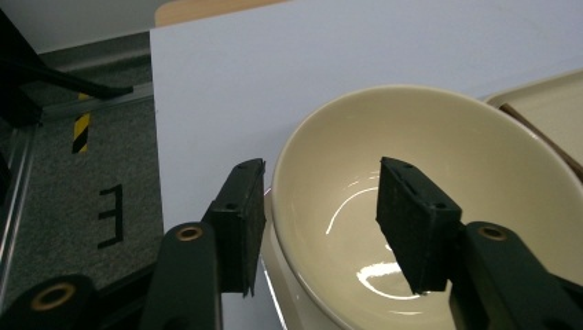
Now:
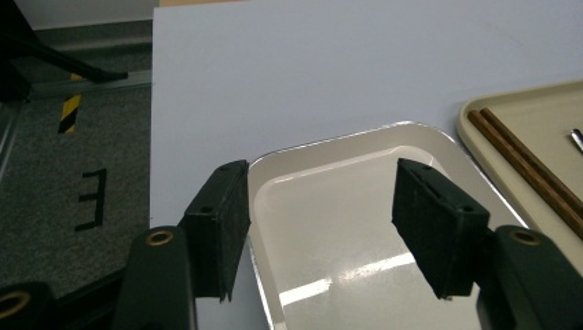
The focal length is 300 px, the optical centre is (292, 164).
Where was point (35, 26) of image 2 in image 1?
[39, 50]
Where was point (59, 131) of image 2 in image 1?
[73, 151]
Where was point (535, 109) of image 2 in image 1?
[560, 98]
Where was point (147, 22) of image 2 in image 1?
[146, 35]
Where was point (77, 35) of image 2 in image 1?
[80, 54]
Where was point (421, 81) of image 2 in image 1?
[433, 80]
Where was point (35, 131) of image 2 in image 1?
[50, 153]
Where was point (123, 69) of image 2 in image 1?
[127, 83]
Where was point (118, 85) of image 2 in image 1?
[125, 100]
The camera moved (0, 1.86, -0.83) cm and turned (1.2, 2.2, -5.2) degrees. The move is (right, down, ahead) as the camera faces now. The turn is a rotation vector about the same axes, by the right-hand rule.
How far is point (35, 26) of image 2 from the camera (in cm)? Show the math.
In image 1: (39, 50)
Lens distortion: small
Corrected for the turn = (39, 50) rotated by (-1.2, -2.2, 5.2) degrees = (33, 30)
Disparity in y = 30 - 26 = 4 px, too small to triangulate
Estimated depth ≈ 115.8 cm
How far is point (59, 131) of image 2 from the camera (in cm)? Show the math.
In image 1: (73, 151)
Lens distortion: small
Corrected for the turn = (73, 151) rotated by (-1.2, -2.2, 5.2) degrees = (57, 136)
Disparity in y = 136 - 131 = 5 px, too small to triangulate
Estimated depth ≈ 99.1 cm
